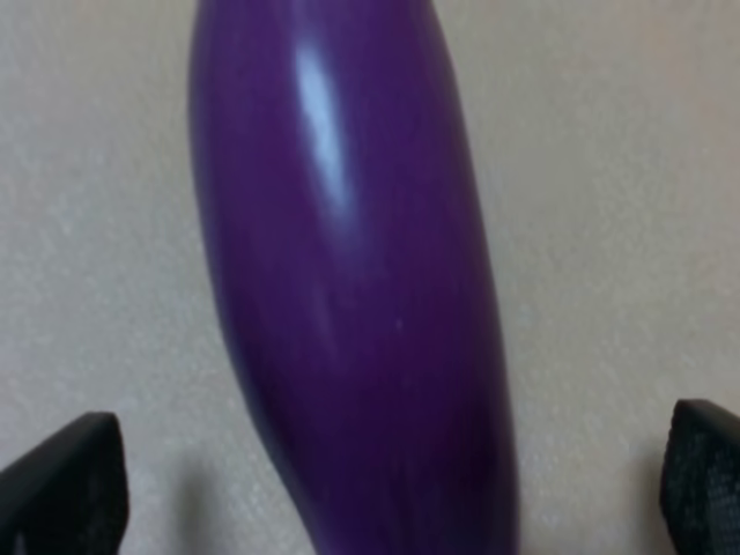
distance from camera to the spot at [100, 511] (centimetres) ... 11
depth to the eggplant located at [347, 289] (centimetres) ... 10
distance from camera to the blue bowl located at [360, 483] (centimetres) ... not found
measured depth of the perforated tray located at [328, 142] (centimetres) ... not in the image
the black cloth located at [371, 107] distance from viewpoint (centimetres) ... black cloth not visible
